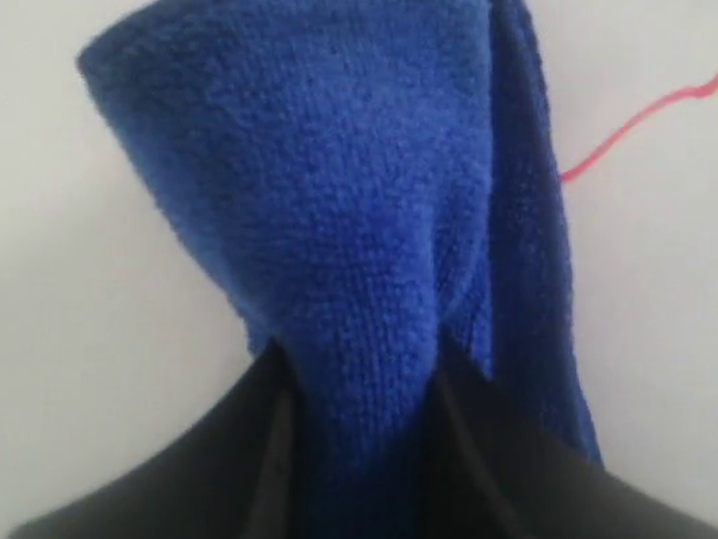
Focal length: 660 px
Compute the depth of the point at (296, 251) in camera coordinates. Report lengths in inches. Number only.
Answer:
3.7
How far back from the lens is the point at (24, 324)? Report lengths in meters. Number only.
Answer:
0.162
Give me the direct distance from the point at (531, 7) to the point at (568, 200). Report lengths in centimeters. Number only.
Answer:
4.2
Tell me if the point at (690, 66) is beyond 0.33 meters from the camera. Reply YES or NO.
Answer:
NO
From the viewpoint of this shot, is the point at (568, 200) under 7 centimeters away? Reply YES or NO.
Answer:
NO
